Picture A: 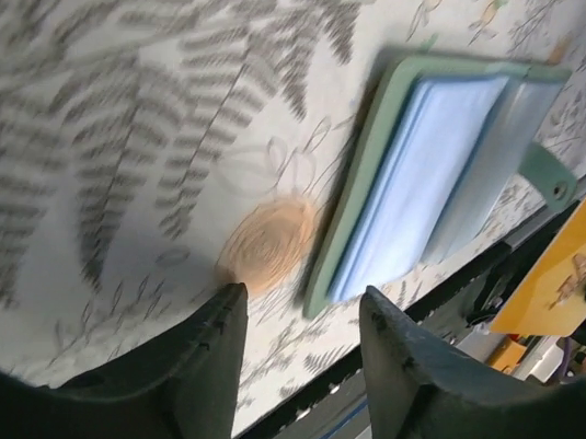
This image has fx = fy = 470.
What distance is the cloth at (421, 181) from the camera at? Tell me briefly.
18.3 cm from the camera.

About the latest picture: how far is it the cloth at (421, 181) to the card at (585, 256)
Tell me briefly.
The distance is about 8.6 cm.

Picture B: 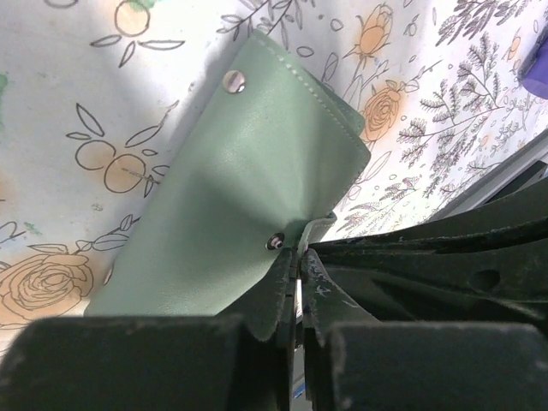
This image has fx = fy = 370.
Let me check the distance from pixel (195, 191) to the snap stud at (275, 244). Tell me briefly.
That's roughly 4.1 cm.

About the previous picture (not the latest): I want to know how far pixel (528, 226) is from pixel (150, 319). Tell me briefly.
That's roughly 37.9 cm.

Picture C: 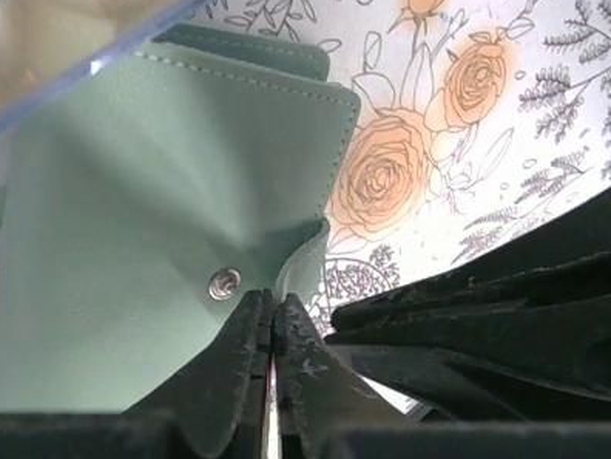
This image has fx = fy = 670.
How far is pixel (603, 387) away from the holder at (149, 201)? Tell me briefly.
It comes to 9.8 cm.

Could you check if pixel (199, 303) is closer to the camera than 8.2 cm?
no

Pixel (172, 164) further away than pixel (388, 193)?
no

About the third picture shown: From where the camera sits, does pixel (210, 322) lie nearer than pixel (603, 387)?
no

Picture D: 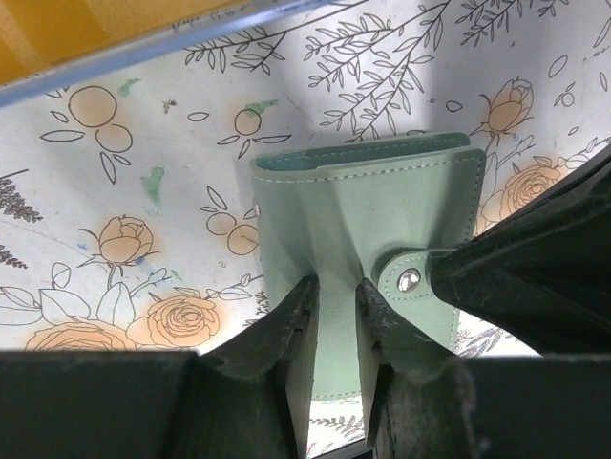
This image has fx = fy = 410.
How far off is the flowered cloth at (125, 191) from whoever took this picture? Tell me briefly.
I'd say 13.5 cm.

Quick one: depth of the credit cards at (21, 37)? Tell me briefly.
Looks like 11.1 cm.

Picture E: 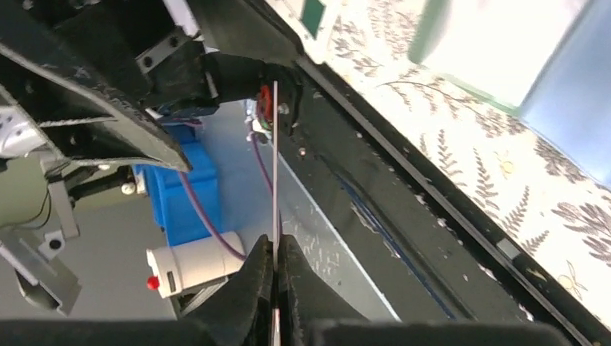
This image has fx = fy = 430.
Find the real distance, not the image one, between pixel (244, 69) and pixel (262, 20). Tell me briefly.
approx 33.6 cm

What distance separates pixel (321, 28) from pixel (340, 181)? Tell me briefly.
It comes to 15.0 cm.

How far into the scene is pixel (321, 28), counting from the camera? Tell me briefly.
Depth: 41.9 cm.

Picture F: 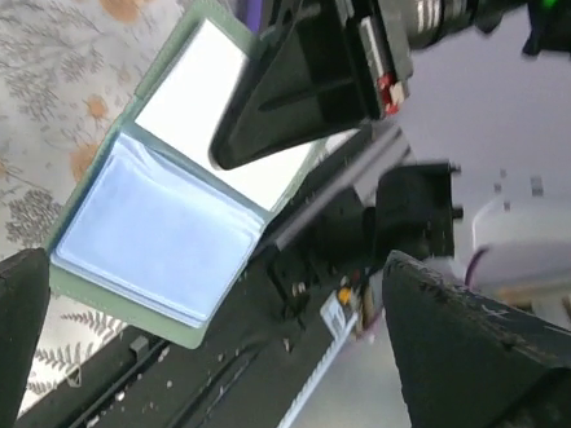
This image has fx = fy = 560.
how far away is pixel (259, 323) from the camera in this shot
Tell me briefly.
Estimated at 49.8 cm.

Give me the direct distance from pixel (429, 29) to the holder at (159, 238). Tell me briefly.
Estimated: 17.6 cm.

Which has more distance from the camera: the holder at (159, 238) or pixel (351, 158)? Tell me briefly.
Pixel (351, 158).

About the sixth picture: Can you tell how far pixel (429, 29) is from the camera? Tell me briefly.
Looks like 29.5 cm.

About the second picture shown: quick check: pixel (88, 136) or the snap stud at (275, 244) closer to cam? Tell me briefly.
Pixel (88, 136).

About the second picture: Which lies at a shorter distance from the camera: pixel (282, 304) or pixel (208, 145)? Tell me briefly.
Pixel (282, 304) is nearer the lens.

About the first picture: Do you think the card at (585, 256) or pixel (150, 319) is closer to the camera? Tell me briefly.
It looks like pixel (150, 319) is nearer.

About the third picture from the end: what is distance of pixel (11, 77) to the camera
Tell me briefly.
11.5 cm or so.

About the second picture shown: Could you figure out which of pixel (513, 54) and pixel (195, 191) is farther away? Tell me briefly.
Pixel (513, 54) is the farther one.

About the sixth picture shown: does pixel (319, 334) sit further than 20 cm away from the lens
yes

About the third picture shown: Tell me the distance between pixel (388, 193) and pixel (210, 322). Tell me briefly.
About 7.1 cm.

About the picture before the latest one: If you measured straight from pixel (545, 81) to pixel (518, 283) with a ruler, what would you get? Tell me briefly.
About 12.9 cm.

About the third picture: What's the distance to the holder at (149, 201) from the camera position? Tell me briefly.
Roughly 14.7 cm.

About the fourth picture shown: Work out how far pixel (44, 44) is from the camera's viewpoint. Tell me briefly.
11.2 cm from the camera.

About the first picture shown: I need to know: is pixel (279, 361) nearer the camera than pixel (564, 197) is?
yes

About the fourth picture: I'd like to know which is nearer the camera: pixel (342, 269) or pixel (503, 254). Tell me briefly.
That would be pixel (503, 254).

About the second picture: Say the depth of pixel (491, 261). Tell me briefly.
Roughly 10.5 cm from the viewpoint.

